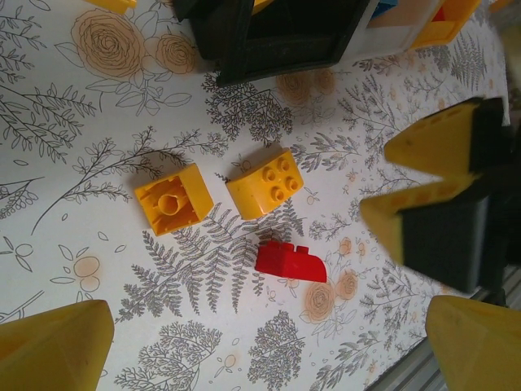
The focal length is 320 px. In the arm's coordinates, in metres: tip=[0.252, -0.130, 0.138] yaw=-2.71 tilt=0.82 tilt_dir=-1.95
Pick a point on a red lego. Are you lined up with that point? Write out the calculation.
Red lego: at (279, 260)
Going straight down, the gripper lands at: (142, 267)
Gap right in the image ≈ 0.089 m
Gap up in the image ≈ -0.001 m
Image right, in the arm's axes = (cos(yaw), sin(yaw)) = (cos(-2.71), sin(-2.71)) = (-0.908, -0.418)
Image up, in the arm's axes = (-sin(yaw), cos(yaw)) = (0.418, -0.908)
Move = gap right × image right + gap up × image up = 0.089 × (-0.908, -0.418) + (-0.001) × (0.418, -0.908) = (-0.081, -0.036) m
Goal = tip + move = (0.252, -0.130) + (-0.081, -0.036) = (0.171, -0.166) m
Length of the move = √((-0.081)² + (-0.036)²) = 0.089 m
Lined up (within 0.02 m)? 0.089 ≥ 0.02, so no
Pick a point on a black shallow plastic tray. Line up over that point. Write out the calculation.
Black shallow plastic tray: at (294, 36)
Going straight down, the gripper lands at: (142, 267)
Gap right in the image ≈ 0.085 m
Gap up in the image ≈ 0.153 m
Image right, in the arm's axes = (cos(yaw), sin(yaw)) = (cos(-2.71), sin(-2.71)) = (-0.908, -0.418)
Image up, in the arm's axes = (-sin(yaw), cos(yaw)) = (0.418, -0.908)
Move = gap right × image right + gap up × image up = 0.085 × (-0.908, -0.418) + 0.153 × (0.418, -0.908) = (-0.013, -0.174) m
Goal = tip + move = (0.252, -0.130) + (-0.013, -0.174) = (0.239, -0.304) m
Length of the move = √((-0.013)² + (-0.174)²) = 0.174 m
Lined up before moving (within 0.02 m)? 0.174 ≥ 0.02, so no
